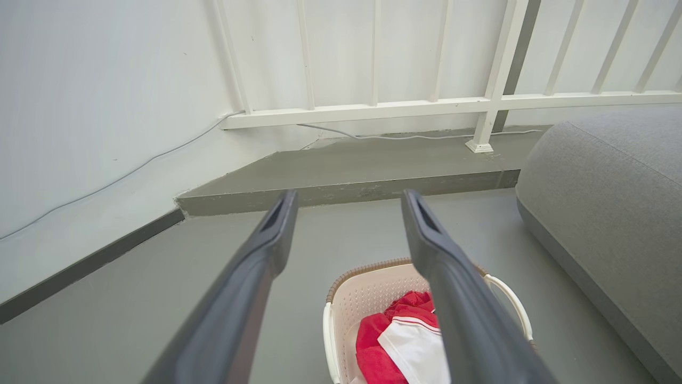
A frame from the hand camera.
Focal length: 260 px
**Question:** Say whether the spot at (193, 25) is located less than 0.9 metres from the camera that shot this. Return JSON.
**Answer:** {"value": true}

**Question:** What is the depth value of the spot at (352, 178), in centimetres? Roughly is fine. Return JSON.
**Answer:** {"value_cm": 82}

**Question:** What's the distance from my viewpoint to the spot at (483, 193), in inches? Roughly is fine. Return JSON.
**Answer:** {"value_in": 33}

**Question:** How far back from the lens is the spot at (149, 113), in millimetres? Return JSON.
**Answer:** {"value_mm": 637}

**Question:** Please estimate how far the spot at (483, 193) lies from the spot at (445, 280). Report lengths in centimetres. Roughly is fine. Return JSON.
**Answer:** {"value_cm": 89}

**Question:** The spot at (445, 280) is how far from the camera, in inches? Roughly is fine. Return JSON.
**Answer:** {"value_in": 3}

